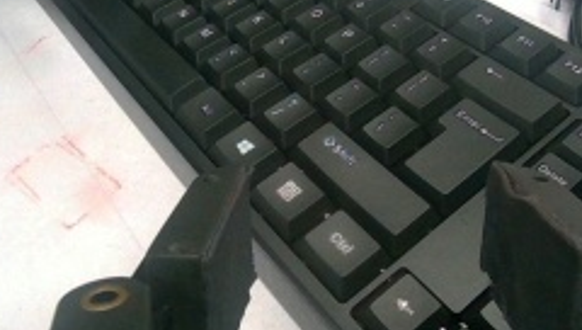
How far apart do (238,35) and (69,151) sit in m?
0.080

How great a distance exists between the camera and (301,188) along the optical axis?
0.157 m

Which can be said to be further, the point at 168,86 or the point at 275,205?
the point at 168,86

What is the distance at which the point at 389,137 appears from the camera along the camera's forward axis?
6.37 inches

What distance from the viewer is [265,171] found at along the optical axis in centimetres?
16.5

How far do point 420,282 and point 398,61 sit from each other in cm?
8.2

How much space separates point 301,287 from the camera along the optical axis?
0.143 m

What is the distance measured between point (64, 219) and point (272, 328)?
0.286ft

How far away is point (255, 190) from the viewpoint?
0.160 metres

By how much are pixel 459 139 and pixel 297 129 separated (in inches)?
2.02

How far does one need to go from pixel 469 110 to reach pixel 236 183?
10.0 centimetres

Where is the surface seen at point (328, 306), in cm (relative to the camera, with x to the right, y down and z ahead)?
(1.0, 3.7, 13.7)

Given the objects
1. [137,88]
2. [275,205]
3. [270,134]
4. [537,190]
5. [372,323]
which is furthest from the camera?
[137,88]

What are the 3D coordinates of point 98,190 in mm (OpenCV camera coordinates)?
(-69, 9, 194)

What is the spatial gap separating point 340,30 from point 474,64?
51mm

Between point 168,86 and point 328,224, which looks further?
point 168,86

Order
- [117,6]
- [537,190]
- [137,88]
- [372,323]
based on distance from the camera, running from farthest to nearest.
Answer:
1. [117,6]
2. [137,88]
3. [372,323]
4. [537,190]

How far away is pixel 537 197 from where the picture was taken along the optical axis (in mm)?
81

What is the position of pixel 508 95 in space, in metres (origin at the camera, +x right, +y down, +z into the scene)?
(0.069, -0.022, 0.164)

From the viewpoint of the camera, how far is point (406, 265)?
13.9 cm

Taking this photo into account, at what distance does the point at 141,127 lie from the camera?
0.695 ft

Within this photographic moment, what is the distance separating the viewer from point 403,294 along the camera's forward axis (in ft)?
0.431

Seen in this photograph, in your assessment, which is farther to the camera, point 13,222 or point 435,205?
point 13,222
